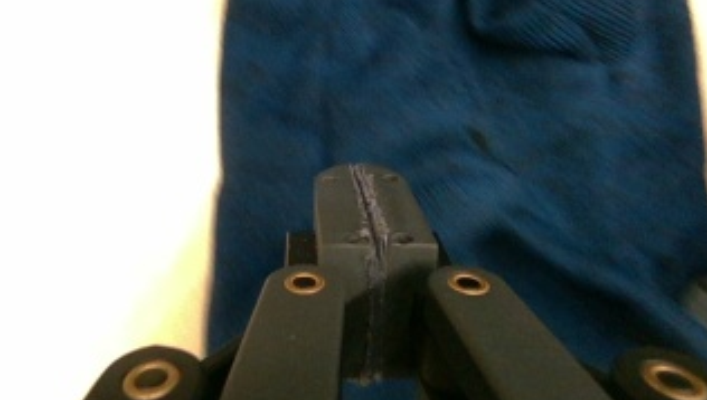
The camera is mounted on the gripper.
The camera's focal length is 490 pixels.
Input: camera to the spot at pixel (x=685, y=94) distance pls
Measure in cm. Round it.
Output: 22
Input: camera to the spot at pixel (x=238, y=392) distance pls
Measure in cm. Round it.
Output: 5
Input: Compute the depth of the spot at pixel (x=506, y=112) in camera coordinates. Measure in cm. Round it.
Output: 20
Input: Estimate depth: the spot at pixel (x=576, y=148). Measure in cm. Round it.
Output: 20
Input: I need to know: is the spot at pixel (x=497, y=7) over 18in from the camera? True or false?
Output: False.
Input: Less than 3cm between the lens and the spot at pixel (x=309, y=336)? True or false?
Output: False.
